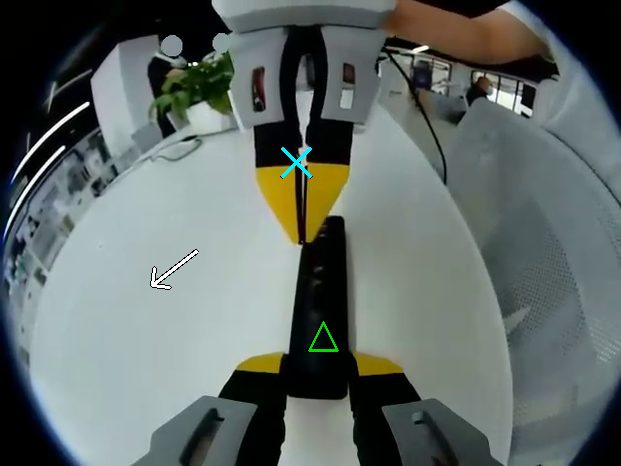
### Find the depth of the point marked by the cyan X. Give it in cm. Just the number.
9.5

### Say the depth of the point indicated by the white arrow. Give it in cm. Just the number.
16.3

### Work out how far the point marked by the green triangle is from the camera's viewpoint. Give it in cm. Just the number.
12.0

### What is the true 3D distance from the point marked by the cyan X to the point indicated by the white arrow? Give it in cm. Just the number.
19.9

